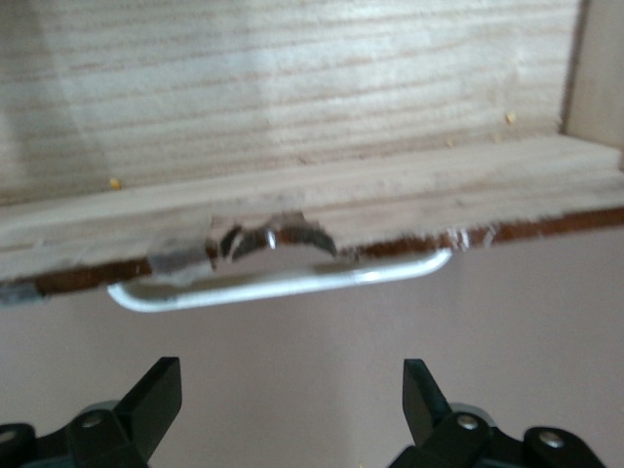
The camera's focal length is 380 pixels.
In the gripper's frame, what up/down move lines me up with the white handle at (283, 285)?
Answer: up 2.1 centimeters
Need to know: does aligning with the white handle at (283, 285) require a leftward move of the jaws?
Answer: yes
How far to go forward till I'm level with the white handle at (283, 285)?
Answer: about 9.9 centimeters
